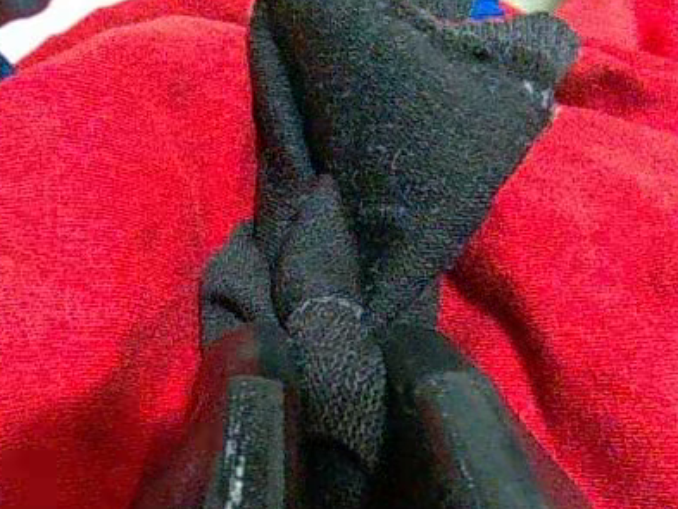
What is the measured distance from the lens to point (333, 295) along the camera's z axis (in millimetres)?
100

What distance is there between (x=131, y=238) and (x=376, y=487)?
0.047m

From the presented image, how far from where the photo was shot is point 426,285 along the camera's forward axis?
104 mm

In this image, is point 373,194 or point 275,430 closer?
point 275,430

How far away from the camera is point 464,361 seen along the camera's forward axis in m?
0.082

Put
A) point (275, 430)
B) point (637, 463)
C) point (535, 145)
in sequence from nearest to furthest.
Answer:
point (275, 430) → point (637, 463) → point (535, 145)

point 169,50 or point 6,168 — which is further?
point 169,50

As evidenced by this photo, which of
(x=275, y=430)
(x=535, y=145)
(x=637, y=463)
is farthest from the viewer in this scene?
(x=535, y=145)

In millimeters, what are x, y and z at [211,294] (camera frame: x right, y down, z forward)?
(-20, 6, 109)

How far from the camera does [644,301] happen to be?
100 millimetres

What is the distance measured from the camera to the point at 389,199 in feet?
0.335

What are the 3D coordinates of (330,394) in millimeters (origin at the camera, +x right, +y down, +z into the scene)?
(-1, 17, 83)

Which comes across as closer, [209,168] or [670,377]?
[670,377]

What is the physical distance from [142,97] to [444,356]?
6.2cm

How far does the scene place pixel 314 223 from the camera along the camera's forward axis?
108 mm

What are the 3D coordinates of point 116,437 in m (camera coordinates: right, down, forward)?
(-0.029, 0.024, 0.088)

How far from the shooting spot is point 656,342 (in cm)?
9.7

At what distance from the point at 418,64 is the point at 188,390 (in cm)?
5.7

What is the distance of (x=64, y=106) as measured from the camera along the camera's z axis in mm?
100

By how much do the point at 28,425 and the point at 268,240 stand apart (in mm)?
48

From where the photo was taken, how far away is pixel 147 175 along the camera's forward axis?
0.100 m

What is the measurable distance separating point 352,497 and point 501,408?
2.1cm

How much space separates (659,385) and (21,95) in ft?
0.317
